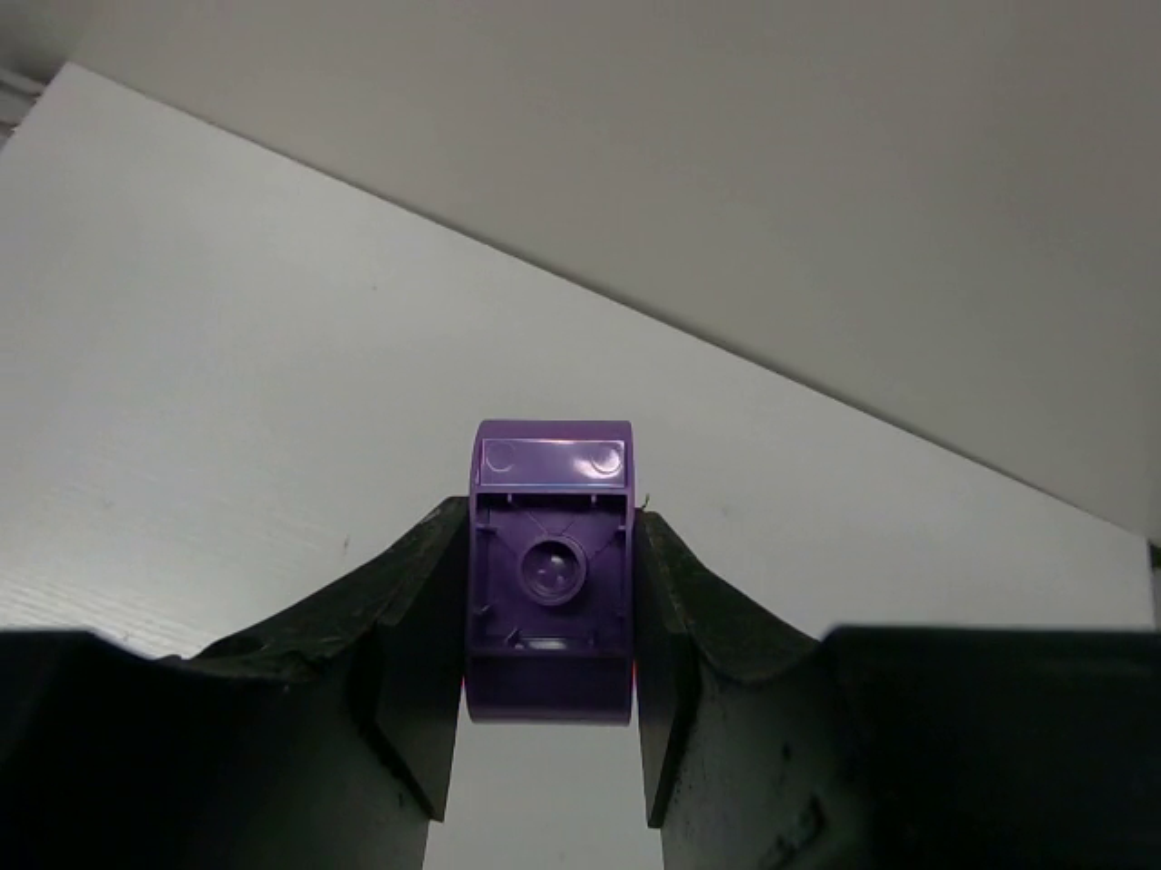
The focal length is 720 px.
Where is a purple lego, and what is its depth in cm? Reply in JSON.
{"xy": [550, 575], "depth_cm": 13.7}
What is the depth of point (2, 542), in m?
0.41
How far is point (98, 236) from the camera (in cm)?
48.2
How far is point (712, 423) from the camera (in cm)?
62.2
